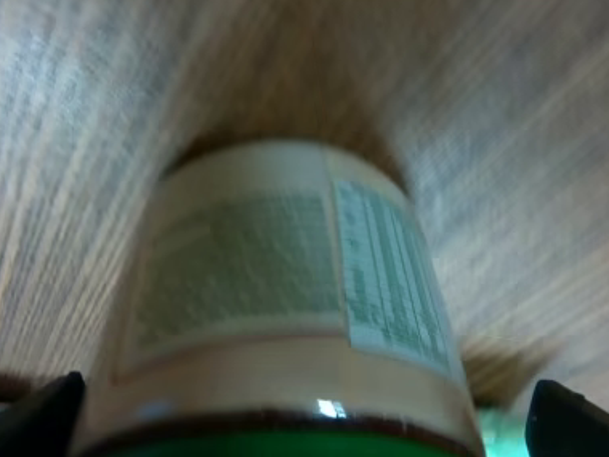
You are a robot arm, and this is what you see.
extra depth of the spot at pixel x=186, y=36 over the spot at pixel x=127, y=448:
2.9 centimeters
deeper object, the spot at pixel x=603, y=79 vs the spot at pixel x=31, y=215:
the spot at pixel x=31, y=215
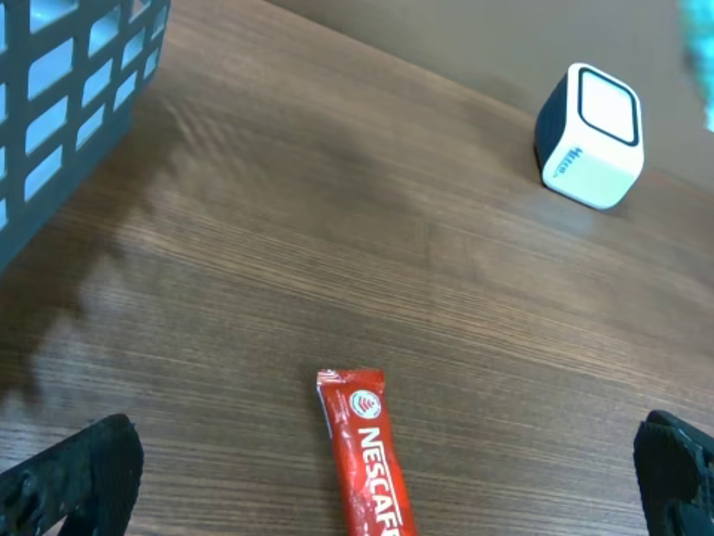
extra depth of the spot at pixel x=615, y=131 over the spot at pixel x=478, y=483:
21.4 centimeters
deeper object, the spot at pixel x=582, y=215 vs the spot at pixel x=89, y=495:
the spot at pixel x=582, y=215
